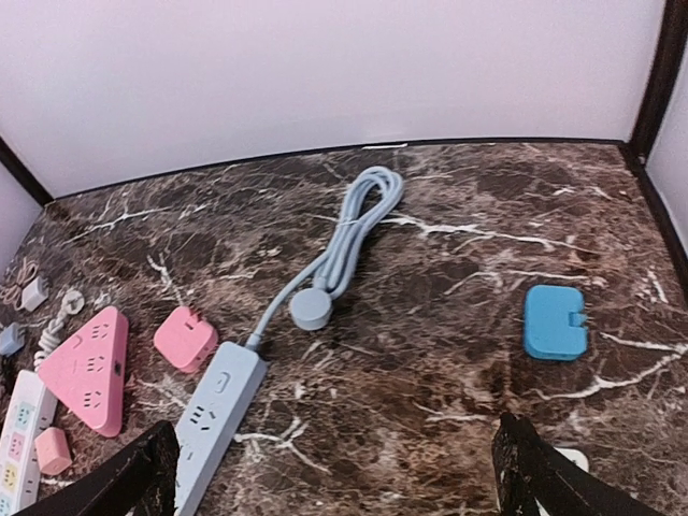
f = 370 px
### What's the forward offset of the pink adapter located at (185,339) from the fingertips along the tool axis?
The axial distance from the jaws to the pink adapter located at (185,339) is 216 millimetres.

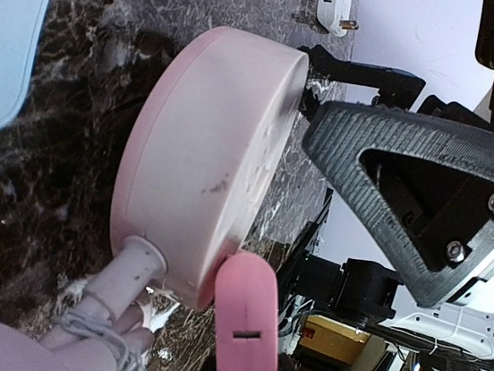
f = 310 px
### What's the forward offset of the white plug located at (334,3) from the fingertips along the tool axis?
The axial distance from the jaws to the white plug located at (334,3) is 202 millimetres.

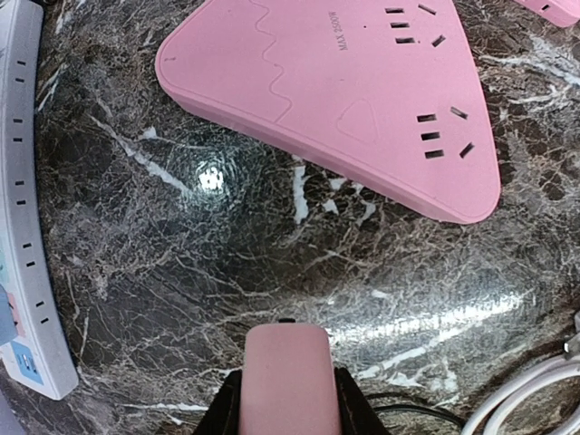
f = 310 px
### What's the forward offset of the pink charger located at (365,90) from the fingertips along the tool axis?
The axial distance from the jaws to the pink charger located at (365,90) is 39 millimetres.

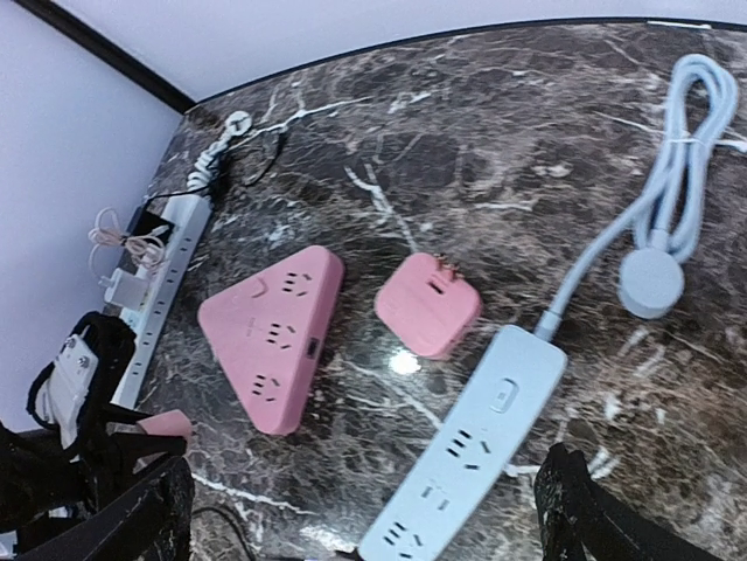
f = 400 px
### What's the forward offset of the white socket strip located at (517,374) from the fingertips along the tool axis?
The axial distance from the jaws to the white socket strip located at (517,374) is 101 millimetres.

